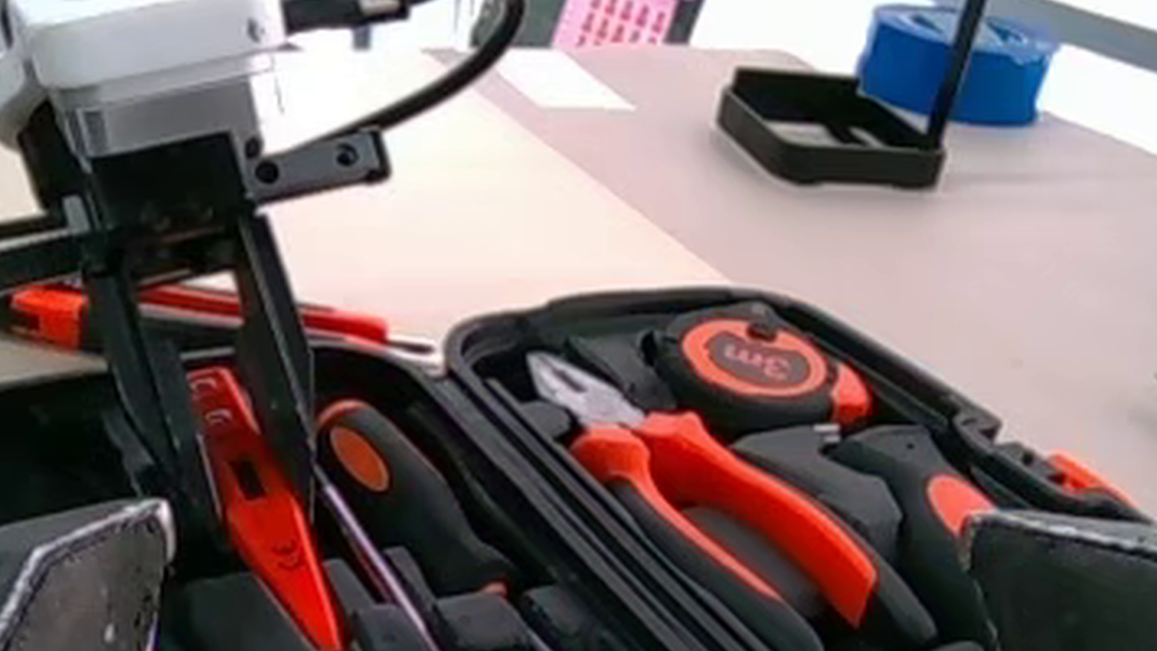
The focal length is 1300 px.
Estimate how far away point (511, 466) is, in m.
0.323
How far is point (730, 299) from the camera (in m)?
0.436
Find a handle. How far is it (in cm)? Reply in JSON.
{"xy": [403, 498], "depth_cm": 31.8}
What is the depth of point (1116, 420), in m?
0.467
